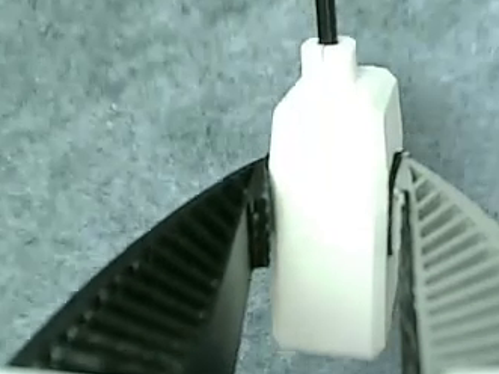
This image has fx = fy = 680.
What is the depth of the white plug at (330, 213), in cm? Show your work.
Actual size ≈ 6.1 cm
Endpoints: (320, 353), (344, 37)
Size in pixels = √((344 − 320)² + (353 − 37)²) = 317 px
Distance = focal length × actual size ÷ size in pixels = 680 × 6.1 ÷ 317 = 13.1 cm
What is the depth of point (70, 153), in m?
0.170
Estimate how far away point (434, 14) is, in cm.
14.8
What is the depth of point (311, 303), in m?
0.130
